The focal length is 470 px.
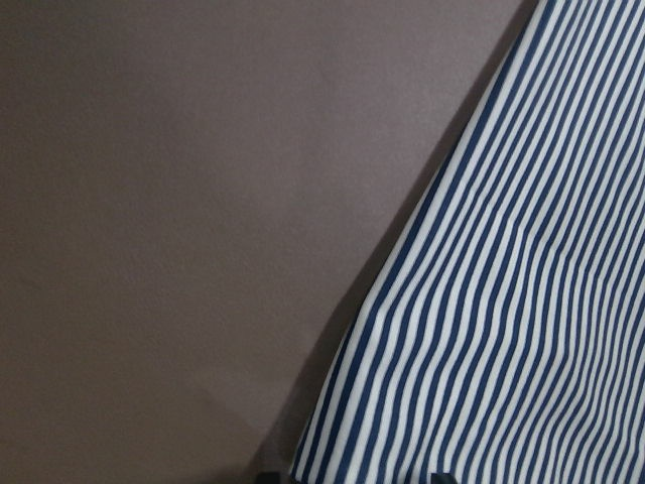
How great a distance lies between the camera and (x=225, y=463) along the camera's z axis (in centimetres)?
15.1

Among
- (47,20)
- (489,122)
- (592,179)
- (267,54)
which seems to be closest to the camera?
(47,20)

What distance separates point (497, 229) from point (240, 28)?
115 millimetres

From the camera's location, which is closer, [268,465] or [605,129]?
[268,465]

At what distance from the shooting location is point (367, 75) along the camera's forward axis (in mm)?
159

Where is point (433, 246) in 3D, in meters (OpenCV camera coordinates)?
(0.040, 0.001, 0.169)

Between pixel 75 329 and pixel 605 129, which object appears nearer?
pixel 75 329

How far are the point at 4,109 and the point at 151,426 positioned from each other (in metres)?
0.098

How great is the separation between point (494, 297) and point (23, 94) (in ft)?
0.542

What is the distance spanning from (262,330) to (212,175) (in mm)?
52

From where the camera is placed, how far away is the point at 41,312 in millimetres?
130

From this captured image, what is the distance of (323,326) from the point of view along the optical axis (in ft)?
0.523

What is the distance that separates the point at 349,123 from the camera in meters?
0.158

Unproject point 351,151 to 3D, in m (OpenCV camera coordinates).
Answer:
(0.010, -0.032, 0.159)

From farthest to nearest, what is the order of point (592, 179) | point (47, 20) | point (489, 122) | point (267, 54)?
point (592, 179), point (489, 122), point (267, 54), point (47, 20)

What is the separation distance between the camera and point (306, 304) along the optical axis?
157 millimetres

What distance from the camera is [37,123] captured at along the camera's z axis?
12.6cm

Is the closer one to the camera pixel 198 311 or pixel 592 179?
pixel 198 311

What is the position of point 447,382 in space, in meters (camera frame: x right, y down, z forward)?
(0.045, 0.050, 0.169)

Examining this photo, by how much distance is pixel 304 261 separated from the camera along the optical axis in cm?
15.6

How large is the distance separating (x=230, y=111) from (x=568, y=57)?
0.137 metres

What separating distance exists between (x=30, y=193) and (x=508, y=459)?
0.620 feet

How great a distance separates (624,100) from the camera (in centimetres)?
19.8
